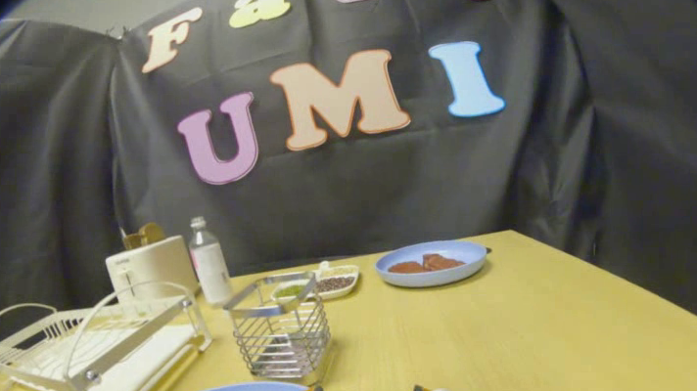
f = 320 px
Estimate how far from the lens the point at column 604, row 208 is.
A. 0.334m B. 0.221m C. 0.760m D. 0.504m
C
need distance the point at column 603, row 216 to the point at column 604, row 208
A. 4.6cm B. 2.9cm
B
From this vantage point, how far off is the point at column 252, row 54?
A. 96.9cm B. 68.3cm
A
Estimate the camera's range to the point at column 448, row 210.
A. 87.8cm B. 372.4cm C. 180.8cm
A
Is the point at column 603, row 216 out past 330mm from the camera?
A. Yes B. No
A
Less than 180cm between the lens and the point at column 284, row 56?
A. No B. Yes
B
